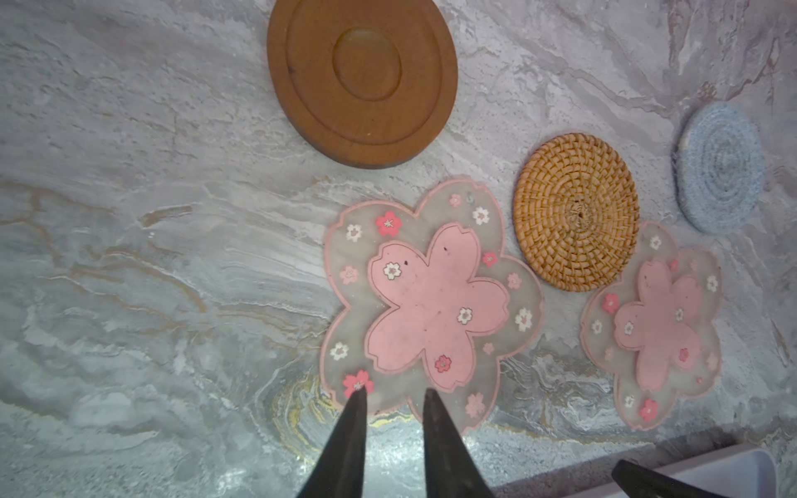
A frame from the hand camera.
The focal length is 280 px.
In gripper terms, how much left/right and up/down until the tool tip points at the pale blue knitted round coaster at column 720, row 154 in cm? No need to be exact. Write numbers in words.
Twenty-eight centimetres to the right, then four centimetres up
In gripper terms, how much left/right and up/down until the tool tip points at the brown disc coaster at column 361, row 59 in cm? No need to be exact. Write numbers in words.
Two centimetres to the left, then ten centimetres up
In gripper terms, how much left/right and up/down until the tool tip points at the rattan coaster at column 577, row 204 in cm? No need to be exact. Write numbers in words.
Thirteen centimetres to the right, then two centimetres up
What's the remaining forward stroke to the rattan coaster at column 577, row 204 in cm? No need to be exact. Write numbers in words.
Thirteen centimetres
